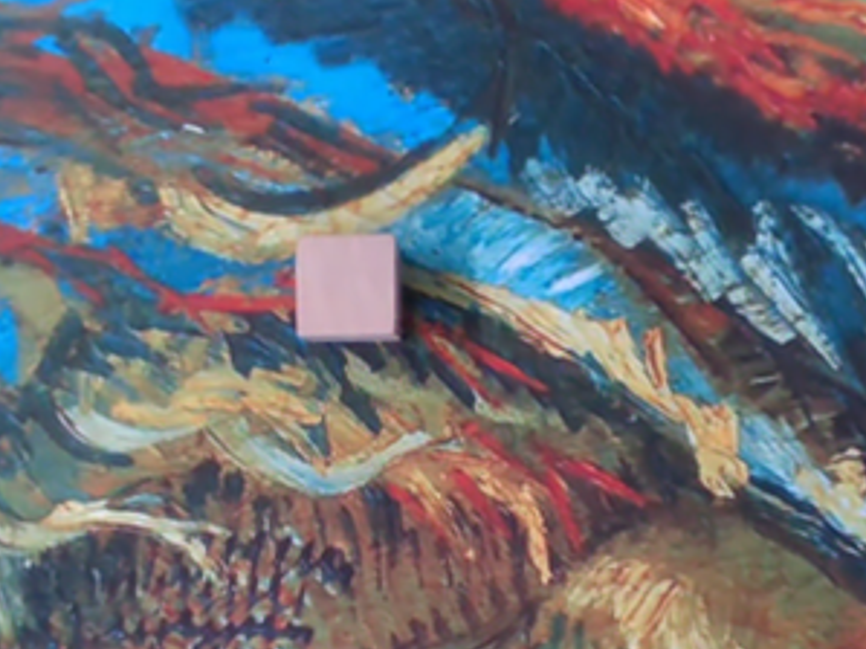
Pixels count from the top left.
Quick one: is the small block at <346, 262> under 40 millimeters wide?
Answer: Yes.
Depth reading at the small block at <346, 262>? (in mm) No need to be exact. Digits only.
Answer: 383
